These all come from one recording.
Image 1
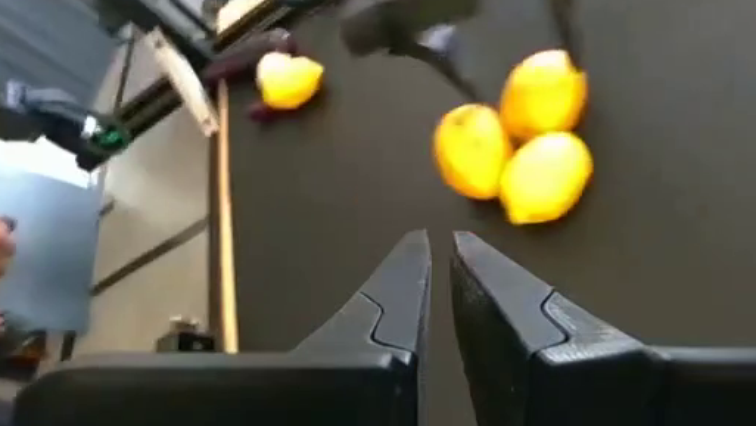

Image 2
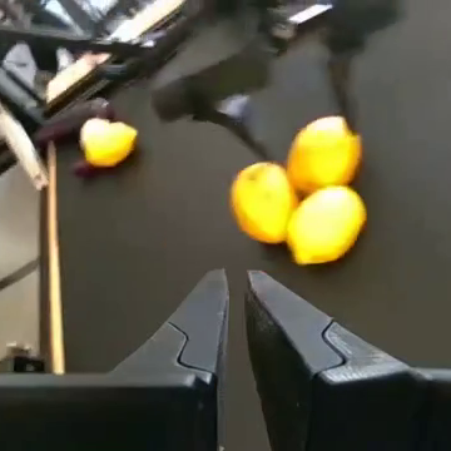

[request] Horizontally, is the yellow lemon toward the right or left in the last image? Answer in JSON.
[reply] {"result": "right"}
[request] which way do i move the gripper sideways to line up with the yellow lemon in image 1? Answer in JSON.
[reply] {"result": "right"}
